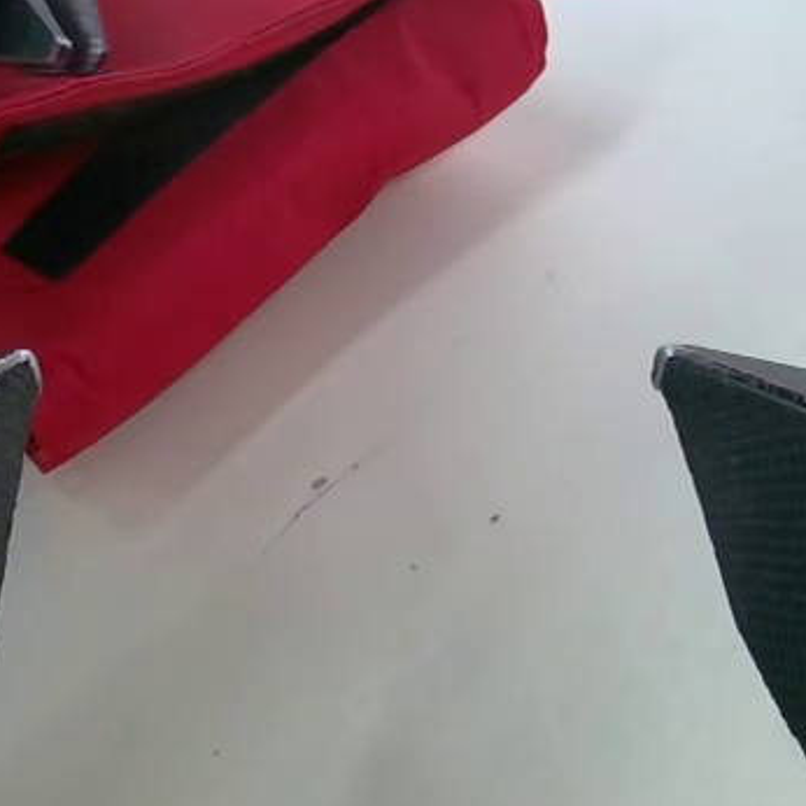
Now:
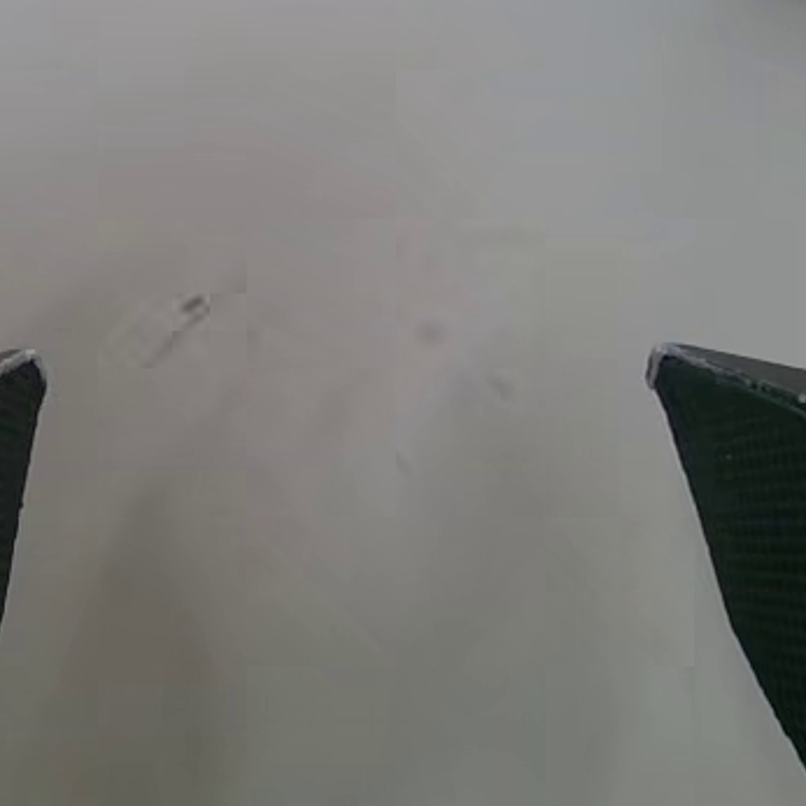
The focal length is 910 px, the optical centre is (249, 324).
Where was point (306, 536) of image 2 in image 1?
[366, 629]
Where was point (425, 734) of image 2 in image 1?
[423, 763]
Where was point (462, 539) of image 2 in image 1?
[467, 643]
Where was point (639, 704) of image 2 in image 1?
[554, 761]
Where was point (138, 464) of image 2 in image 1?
[264, 569]
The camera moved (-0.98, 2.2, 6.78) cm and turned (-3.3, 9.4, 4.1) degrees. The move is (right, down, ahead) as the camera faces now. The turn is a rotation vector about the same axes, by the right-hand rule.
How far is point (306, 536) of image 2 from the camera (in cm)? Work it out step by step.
Same point in image 1: (366, 629)
Lens distortion: small
Without the rotation = (366, 629) rotated by (3.3, -9.4, -4.1) degrees = (234, 566)
Parallax in x = 234 - 306 = -72 px
Pixels from centre = 234 - 249 = -15 px
Depth = (focal length * move right - pixels from centre * move ahead) / parallax = (910 * (-0.98) - (-15) * 6.78) / (-72) = (-891.8 - (-101.7)) / (-72) = -790.1 / (-72) = 11.0 cm
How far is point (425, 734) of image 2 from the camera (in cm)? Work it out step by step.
Same point in image 1: (423, 763)
Lens distortion: small
Without the rotation = (423, 763) rotated by (3.3, -9.4, -4.1) degrees = (297, 685)
Parallax in x = 297 - 425 = -128 px
Pixels from centre = 297 - 249 = 48 px
Depth = (focal length * move right - pixels from centre * move ahead) / parallax = (910 * (-0.98) - 48 * 6.78) / (-128) = (-891.8 - 325.44) / (-128) = -1217.24 / (-128) = 9.5 cm
